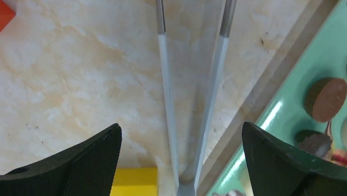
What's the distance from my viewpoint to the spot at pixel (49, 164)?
Estimated at 0.084 m.

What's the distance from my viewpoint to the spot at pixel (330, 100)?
Estimated at 0.168 m.

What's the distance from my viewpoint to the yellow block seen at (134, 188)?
Estimated at 0.189 m.

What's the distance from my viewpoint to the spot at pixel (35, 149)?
Estimated at 0.205 m.

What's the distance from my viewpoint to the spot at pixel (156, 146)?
Estimated at 0.204 m.

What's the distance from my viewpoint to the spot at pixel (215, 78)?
Estimated at 0.184 m.

